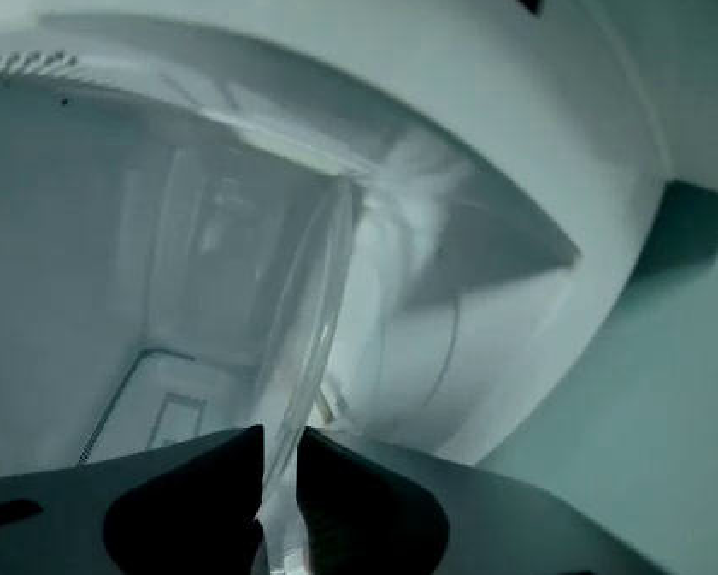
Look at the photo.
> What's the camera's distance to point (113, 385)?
7.5 inches
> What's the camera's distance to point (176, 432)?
8.9 inches
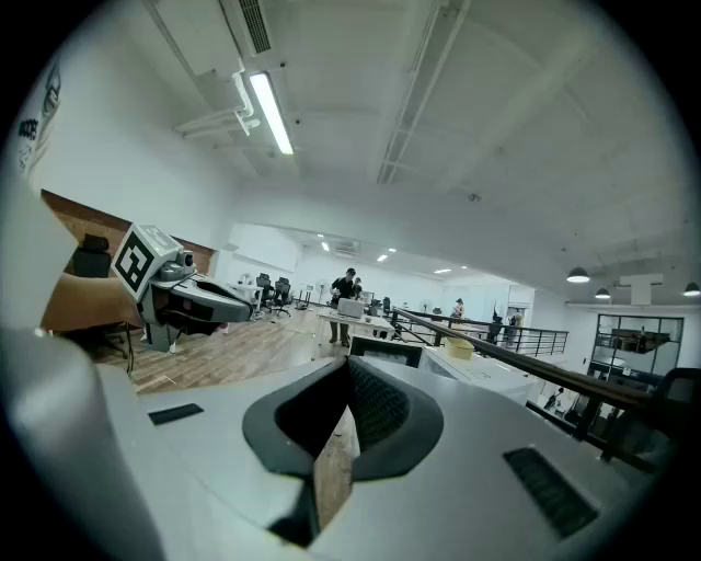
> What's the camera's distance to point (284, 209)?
125.8 inches
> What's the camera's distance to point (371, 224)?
123.7 inches
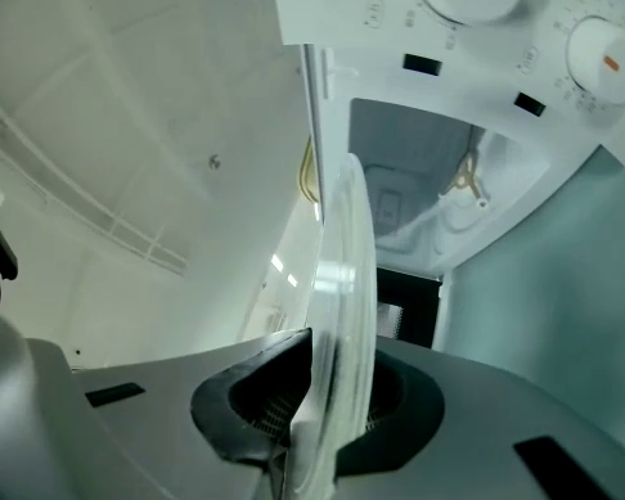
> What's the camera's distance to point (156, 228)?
88.7 inches
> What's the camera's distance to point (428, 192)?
15.7 inches
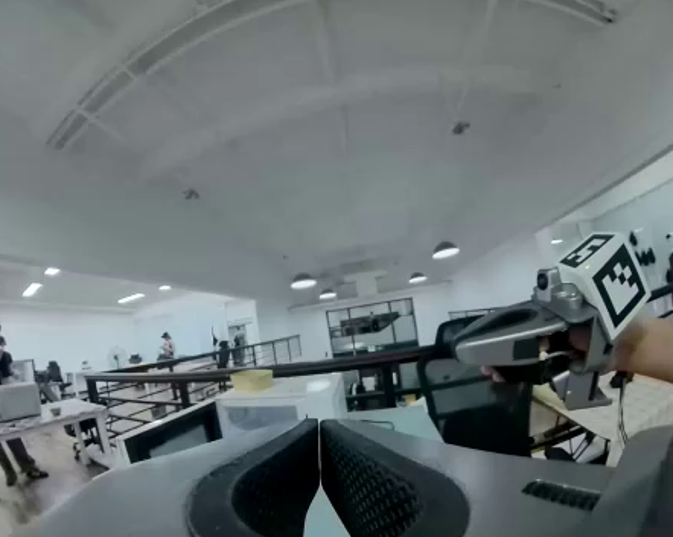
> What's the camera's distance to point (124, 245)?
89.9 inches
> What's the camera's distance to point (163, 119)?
74.5 inches
